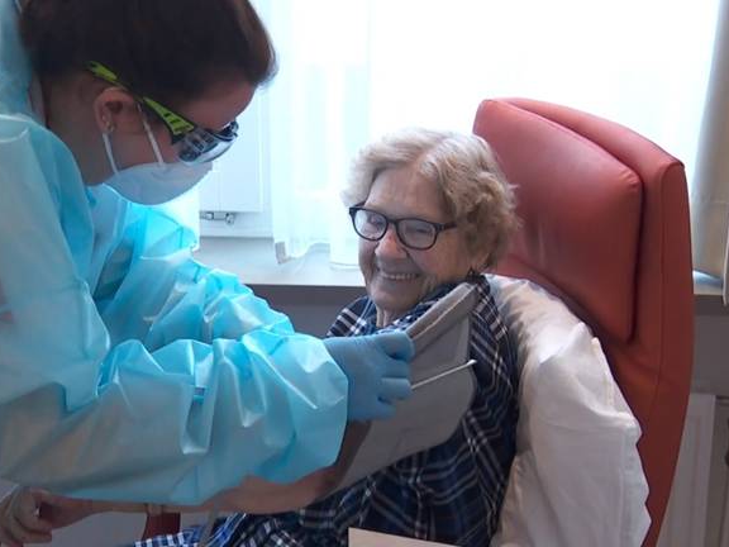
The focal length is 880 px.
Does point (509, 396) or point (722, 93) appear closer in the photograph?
point (509, 396)

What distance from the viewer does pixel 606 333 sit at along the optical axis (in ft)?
3.98

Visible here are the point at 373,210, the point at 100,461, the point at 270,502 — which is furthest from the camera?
the point at 373,210

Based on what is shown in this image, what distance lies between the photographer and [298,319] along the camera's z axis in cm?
182

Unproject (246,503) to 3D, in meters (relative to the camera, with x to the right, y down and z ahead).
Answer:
(-0.15, 0.29, 1.11)

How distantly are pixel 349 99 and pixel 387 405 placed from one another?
2.80ft

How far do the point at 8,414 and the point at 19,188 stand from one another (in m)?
0.21

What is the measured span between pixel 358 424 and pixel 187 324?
0.36 m

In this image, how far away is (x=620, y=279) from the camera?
1.12 meters

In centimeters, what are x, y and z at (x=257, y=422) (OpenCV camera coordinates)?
(-11, 15, 91)

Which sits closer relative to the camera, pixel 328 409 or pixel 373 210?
pixel 328 409

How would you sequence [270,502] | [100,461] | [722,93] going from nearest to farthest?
[100,461], [270,502], [722,93]

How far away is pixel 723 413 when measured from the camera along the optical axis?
1796 millimetres

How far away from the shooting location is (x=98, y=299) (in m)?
1.29

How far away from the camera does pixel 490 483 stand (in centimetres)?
122

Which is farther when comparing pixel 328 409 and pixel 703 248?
pixel 703 248

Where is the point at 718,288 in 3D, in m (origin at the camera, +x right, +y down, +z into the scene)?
(0.68, 0.03, 1.68)

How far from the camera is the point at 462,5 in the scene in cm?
167

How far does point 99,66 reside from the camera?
919mm

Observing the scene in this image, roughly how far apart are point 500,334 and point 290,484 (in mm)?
364

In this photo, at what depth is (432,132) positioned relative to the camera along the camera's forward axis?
1345 mm

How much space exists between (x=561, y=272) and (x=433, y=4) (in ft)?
2.14

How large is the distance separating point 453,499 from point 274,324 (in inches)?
13.8
